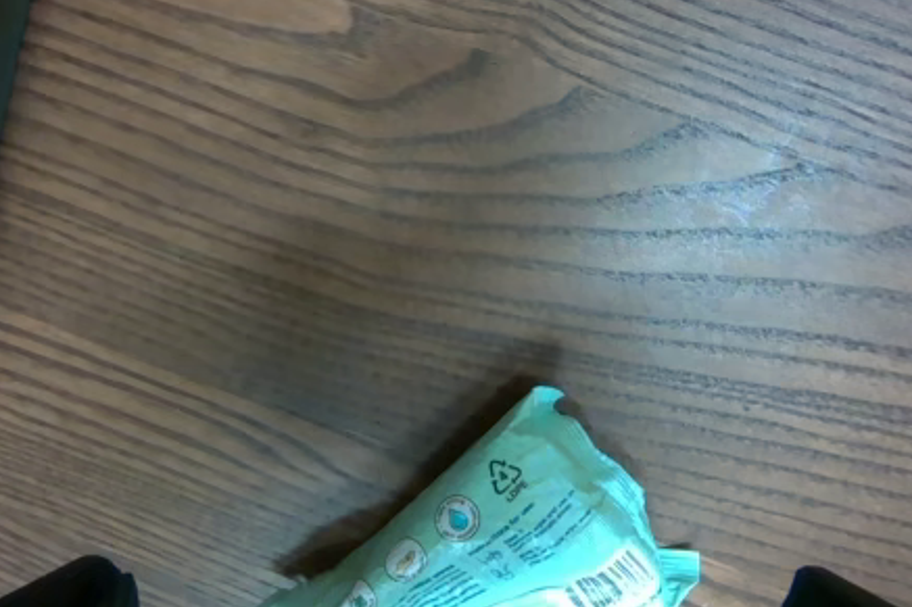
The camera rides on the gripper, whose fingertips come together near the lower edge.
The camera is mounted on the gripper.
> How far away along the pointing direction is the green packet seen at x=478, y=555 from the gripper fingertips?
Around 0.076 m.
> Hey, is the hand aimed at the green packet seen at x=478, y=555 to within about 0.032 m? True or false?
False.
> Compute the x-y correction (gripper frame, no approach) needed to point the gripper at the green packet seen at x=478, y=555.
Right by 0.008 m, down by 0.061 m.
